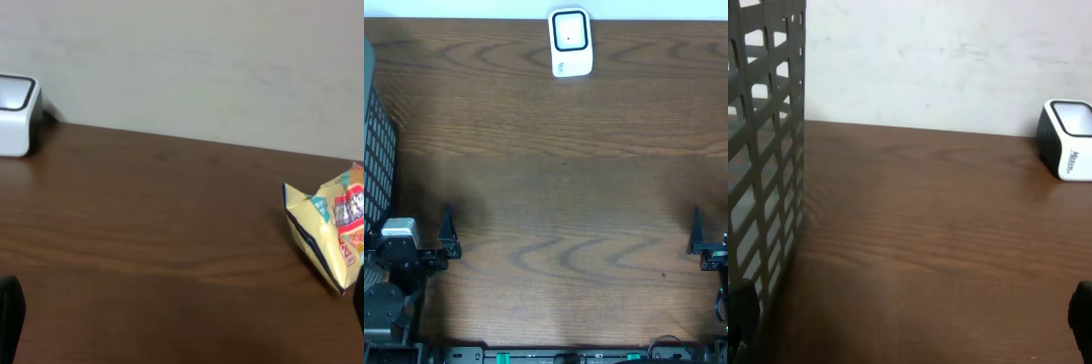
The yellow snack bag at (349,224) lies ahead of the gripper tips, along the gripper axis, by 26.0 centimeters.
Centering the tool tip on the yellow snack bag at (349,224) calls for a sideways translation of 19.7 centimeters to the right.
